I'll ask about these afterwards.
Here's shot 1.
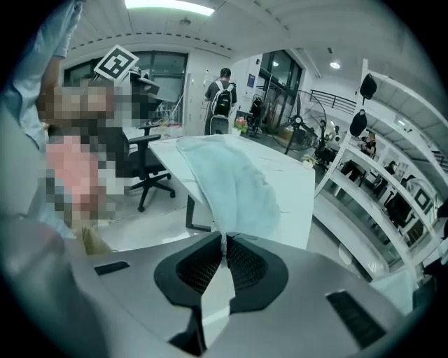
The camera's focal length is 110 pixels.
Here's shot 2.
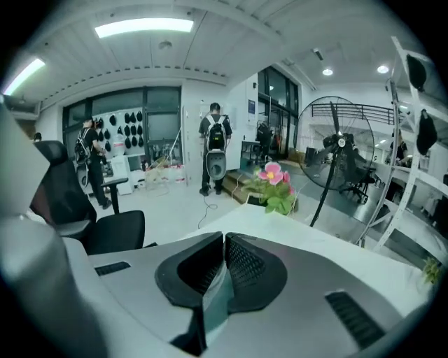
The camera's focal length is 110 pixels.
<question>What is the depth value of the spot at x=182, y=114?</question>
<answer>207.8 centimetres.</answer>
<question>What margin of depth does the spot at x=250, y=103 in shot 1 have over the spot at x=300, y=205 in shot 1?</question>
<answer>Something like 300.6 centimetres.</answer>
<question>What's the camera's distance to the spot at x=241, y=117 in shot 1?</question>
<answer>About 73.1 centimetres from the camera.</answer>
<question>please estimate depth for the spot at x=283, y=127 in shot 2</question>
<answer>The spot at x=283, y=127 in shot 2 sits about 425.7 centimetres away.</answer>
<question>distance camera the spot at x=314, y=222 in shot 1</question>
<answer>That's 112.5 centimetres.</answer>
